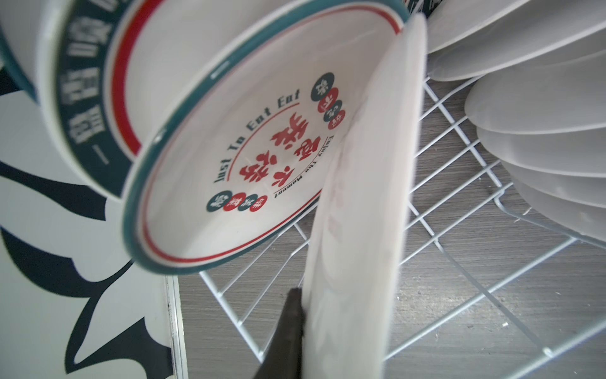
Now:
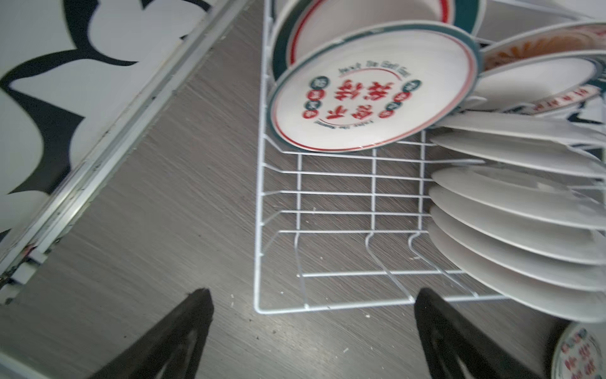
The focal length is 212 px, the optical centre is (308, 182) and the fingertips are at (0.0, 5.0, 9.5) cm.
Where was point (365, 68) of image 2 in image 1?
[239, 150]
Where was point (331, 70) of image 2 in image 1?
[209, 190]
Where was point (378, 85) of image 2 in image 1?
[284, 131]
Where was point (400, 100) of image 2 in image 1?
[332, 102]
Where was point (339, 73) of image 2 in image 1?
[223, 180]
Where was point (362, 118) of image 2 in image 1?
[316, 148]
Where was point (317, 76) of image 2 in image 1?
[206, 204]
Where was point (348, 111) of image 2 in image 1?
[292, 164]
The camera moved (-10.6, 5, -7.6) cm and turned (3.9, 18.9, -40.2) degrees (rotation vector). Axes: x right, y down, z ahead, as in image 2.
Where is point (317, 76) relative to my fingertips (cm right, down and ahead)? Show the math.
Same point in image 1: (206, 204)
Lens distortion: small
Without the rotation = (206, 204) rotated by (-3.9, -18.9, 40.2) degrees = (114, 108)
Shift in x = 114 - 317 = -203 px
Pixels from centre = 114 - 308 = -194 px
Depth = (focal length × move right - pixels from centre × move ahead) / shift = (212 × (-10.6) - (-194) × (-7.6)) / (-203) = (-2247.2 - 1474.4) / (-203) = -3721.6 / (-203) = 18.3 cm
Right of the camera ≈ 0.7 cm
Down from the camera ≈ -8.6 cm
From the fingertips = (right, down, depth) - fingertips = (0.7, -8.6, 18.3) - (0.0, 5.0, 9.5) = (0.7, -13.6, 8.8) cm
Between the fingers? no
